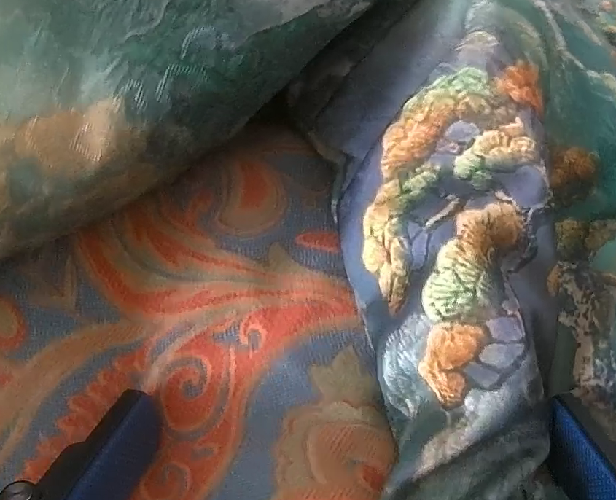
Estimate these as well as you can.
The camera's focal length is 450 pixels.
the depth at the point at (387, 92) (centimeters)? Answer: Looking through the camera, the point at (387, 92) is about 11.3 centimeters away.
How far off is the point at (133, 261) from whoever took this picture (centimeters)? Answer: Seen from the camera, the point at (133, 261) lies at a depth of 11.2 centimeters.
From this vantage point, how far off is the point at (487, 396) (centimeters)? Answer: The z-distance from the camera to the point at (487, 396) is 7.9 centimeters.
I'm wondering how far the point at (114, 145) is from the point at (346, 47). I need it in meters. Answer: The distance from the point at (346, 47) to the point at (114, 145) is 0.070 meters.
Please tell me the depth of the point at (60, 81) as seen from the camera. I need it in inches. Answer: The distance from the camera to the point at (60, 81) is 3.4 inches.
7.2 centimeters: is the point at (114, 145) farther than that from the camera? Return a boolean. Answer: True
